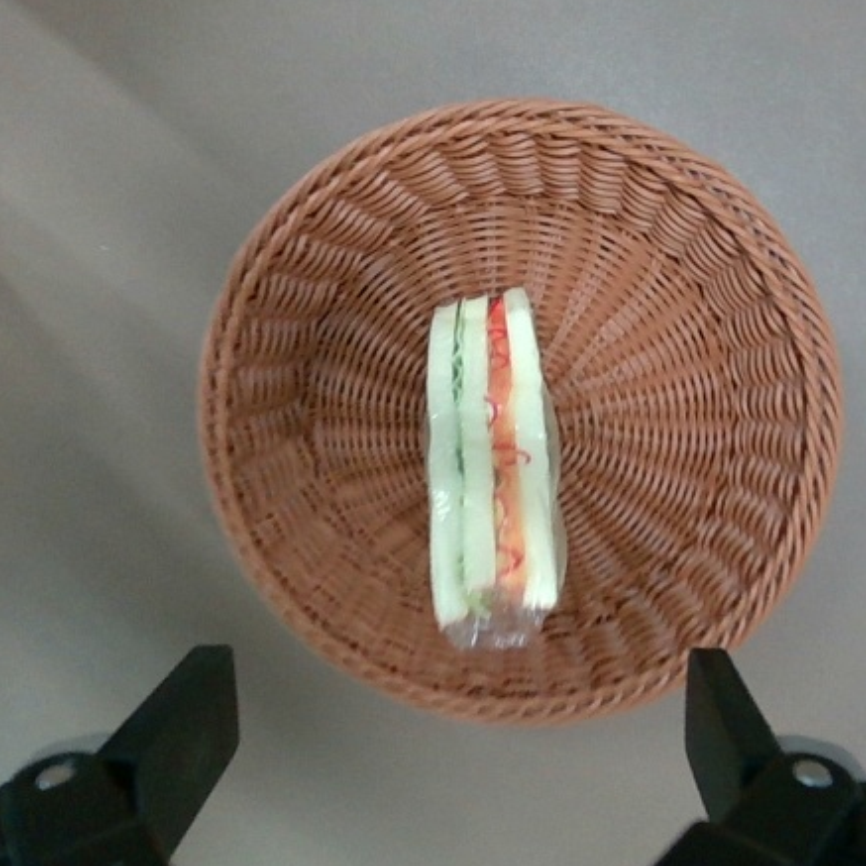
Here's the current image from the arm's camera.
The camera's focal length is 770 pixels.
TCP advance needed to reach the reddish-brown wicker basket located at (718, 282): 20.8 cm
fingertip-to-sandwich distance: 14.6 cm
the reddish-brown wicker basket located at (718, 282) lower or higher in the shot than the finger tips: higher
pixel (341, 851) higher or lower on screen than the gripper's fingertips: lower
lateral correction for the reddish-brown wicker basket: right
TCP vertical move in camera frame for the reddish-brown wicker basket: up
